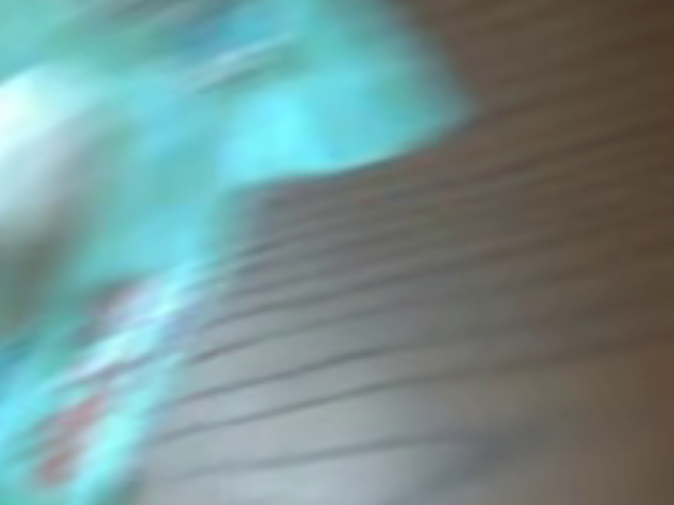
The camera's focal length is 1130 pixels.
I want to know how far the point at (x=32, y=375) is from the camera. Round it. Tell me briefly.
It's 17 cm away.
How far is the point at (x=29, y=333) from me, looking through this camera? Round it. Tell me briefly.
Maybe 16 cm.
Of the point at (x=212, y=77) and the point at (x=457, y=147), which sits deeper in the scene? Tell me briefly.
The point at (x=457, y=147) is further.
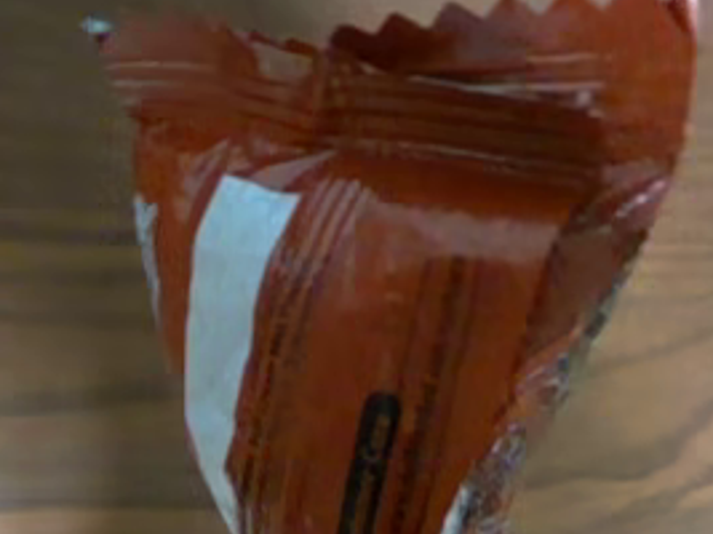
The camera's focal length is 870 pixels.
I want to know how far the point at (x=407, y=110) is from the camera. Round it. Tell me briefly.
It's 8 cm away.
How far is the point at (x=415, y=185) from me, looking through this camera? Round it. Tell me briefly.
Maybe 8 cm.
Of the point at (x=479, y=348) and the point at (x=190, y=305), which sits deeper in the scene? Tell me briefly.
The point at (x=190, y=305) is further.
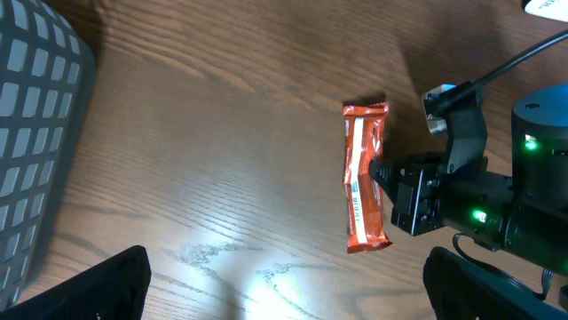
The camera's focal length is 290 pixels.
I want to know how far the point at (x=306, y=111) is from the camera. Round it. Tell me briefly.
It's 35 cm away.
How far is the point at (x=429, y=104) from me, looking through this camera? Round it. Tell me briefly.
Maybe 26 cm.
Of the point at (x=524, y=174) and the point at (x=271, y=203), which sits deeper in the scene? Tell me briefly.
The point at (x=271, y=203) is further.
